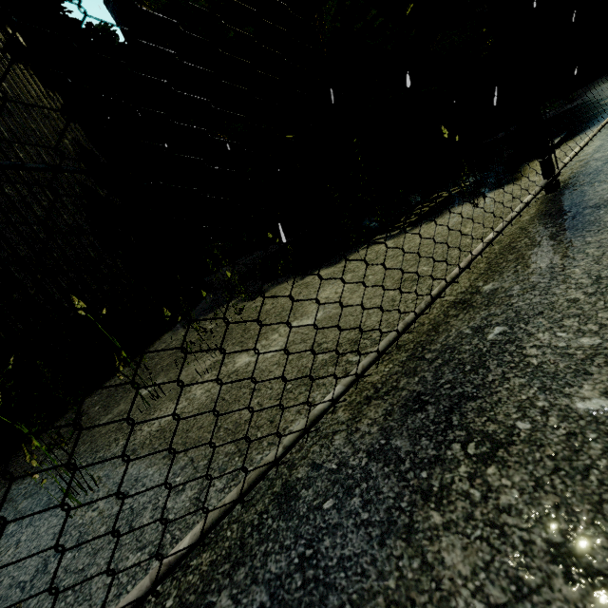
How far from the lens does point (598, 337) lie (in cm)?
98

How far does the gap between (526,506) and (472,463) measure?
142 millimetres

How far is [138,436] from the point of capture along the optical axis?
195 centimetres

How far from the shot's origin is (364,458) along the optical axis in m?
0.97

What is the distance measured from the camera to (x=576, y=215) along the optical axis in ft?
5.86

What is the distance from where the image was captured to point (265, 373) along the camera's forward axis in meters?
1.88

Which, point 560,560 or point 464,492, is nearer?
point 560,560

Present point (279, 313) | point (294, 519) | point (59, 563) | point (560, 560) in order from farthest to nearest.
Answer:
point (279, 313), point (294, 519), point (59, 563), point (560, 560)

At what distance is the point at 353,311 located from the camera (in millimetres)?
2100

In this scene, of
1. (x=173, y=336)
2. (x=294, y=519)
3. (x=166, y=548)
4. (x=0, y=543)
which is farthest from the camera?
(x=173, y=336)

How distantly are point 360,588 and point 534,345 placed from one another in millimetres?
923

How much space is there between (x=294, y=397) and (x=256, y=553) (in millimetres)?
677

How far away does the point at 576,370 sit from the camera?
2.99 feet

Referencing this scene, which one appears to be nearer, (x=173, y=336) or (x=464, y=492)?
(x=464, y=492)

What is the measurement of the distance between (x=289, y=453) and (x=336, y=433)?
20 cm

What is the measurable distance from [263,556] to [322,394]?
650 mm

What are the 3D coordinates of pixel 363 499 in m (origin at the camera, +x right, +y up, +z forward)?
(0.17, -0.55, 0.85)

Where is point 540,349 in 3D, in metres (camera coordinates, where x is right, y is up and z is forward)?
(0.81, -0.15, 1.04)

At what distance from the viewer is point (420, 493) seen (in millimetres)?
794

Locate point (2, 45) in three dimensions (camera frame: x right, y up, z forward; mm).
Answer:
(-4612, 3958, 4648)

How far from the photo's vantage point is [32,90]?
15.8 feet

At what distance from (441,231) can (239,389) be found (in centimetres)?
225

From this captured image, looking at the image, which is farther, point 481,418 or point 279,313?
point 279,313
